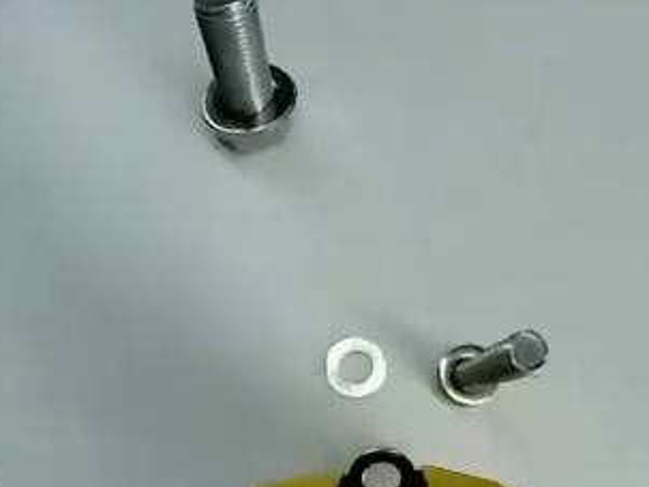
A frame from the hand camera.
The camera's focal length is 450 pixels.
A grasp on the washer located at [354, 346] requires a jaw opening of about 1.9 centimetres.
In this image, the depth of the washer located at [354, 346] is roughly 14.7 centimetres.
